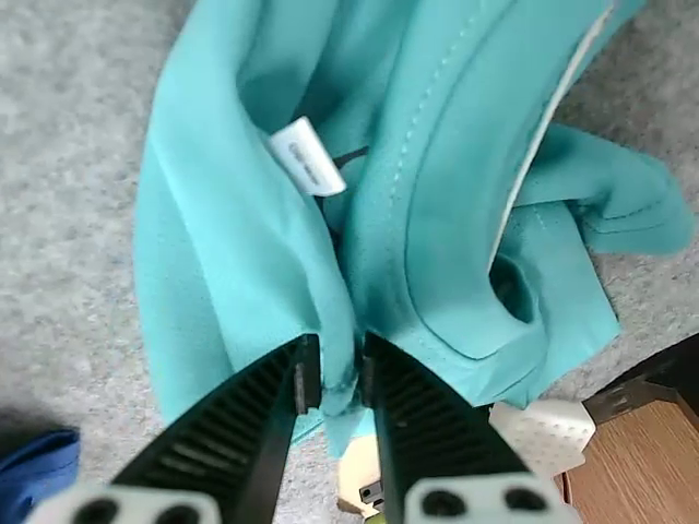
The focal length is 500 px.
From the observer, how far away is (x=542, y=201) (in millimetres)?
138

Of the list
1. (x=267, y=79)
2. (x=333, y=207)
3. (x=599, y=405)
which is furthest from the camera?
(x=599, y=405)

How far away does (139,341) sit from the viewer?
166 millimetres

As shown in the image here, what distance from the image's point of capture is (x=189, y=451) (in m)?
0.087

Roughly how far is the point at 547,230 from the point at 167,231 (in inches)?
4.55

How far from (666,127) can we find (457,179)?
73mm

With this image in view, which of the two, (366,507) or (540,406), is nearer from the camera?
(540,406)

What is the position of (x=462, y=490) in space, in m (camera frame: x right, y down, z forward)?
(0.019, 0.035, 0.074)

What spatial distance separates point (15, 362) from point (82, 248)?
5.6 centimetres

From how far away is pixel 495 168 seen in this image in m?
0.123

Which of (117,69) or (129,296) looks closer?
(117,69)

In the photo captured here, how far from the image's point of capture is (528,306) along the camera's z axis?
0.166 metres

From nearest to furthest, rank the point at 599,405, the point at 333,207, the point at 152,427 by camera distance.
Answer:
1. the point at 333,207
2. the point at 152,427
3. the point at 599,405

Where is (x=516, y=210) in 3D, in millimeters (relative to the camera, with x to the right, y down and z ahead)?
(54, -14, 151)

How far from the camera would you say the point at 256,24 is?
100 millimetres

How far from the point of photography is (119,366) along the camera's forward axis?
17.3 centimetres

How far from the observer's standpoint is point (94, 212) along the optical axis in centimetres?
13.1

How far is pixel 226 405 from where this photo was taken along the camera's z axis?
9.9 centimetres

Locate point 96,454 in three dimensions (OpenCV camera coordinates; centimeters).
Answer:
(-10.0, 8.2, 20.6)

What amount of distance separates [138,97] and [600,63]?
11.5 cm

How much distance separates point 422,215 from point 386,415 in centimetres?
5.5

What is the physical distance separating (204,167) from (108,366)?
0.316 feet

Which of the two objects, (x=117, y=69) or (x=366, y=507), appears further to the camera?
(x=366, y=507)
